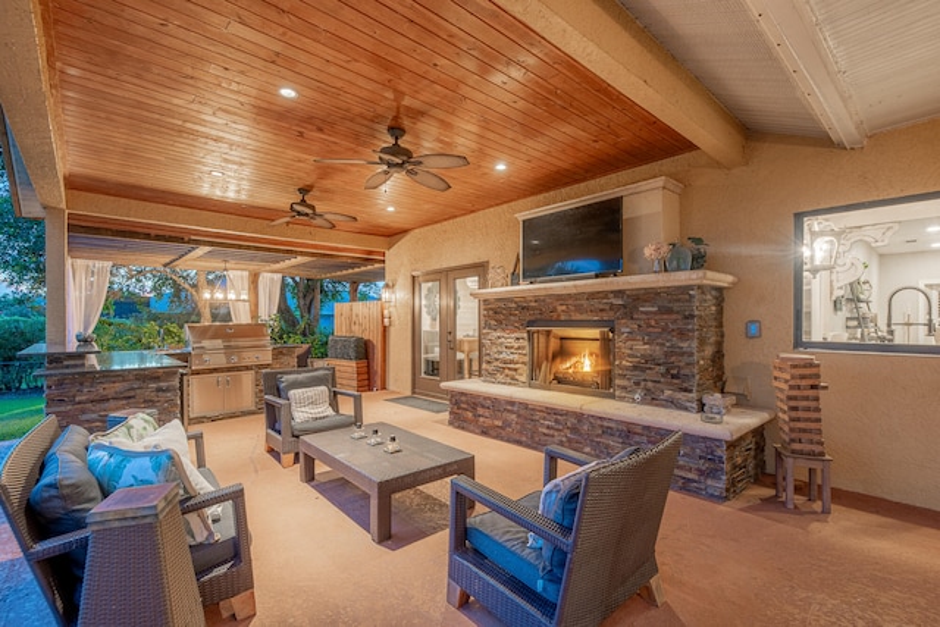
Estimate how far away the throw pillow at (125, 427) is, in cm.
239.5
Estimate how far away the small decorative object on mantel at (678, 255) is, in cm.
390.8
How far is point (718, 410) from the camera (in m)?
3.473
